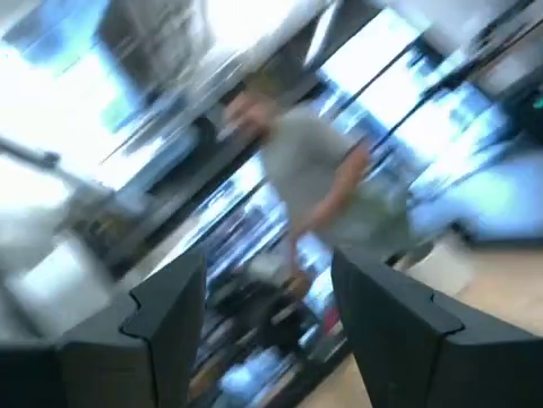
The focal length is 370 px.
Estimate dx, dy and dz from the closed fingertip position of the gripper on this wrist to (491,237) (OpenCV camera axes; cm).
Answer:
(37.8, 3.9, 55.6)

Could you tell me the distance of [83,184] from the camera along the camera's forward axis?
3424 millimetres

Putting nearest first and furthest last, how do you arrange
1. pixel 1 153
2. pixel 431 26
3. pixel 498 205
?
pixel 1 153 < pixel 498 205 < pixel 431 26

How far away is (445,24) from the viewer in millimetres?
3561

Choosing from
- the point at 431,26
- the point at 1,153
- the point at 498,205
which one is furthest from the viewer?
the point at 431,26

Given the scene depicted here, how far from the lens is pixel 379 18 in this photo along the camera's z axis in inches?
156.19

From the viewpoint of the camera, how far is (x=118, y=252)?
3.66 metres

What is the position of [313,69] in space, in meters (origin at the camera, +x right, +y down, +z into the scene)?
(0.456, -1.480, 4.094)

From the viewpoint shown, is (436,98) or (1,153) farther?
(436,98)

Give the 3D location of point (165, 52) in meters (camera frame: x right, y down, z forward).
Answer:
(-1.037, -1.474, 3.493)

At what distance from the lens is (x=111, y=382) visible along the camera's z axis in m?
0.04

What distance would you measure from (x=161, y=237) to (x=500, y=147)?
3.54m

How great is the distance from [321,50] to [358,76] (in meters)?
0.49

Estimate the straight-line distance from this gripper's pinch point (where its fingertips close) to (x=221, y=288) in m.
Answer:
0.57

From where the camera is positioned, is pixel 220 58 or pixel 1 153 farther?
pixel 220 58

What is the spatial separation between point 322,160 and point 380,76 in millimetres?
3247

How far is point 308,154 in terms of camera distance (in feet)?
3.95

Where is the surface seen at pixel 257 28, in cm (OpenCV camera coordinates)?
(-15.7, -183.2, 383.2)

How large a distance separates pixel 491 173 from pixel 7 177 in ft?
14.63

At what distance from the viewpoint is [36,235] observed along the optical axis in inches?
122.02

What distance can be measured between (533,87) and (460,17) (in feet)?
3.02

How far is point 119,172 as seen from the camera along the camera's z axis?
3.84 metres

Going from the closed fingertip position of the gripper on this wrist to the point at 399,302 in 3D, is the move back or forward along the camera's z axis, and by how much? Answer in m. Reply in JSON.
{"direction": "back", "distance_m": 0.037}

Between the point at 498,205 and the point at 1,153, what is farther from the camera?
the point at 498,205

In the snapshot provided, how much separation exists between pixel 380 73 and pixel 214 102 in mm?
1810

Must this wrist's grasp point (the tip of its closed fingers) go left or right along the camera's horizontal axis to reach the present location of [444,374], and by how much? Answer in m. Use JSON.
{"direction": "right", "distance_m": 0.026}

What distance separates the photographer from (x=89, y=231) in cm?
357.3
